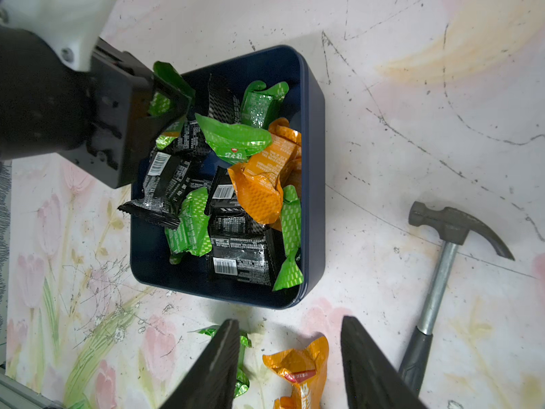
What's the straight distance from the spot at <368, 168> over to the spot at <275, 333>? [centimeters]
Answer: 17.3 centimetres
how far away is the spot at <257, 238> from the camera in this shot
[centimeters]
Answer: 20.3 centimetres
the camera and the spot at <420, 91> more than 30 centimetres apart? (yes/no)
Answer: no
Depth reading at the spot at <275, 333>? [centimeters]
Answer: 23.1 centimetres
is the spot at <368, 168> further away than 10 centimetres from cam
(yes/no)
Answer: yes
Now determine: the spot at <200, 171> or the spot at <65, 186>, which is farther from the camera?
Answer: the spot at <65, 186>
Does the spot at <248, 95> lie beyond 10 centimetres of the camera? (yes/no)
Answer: yes
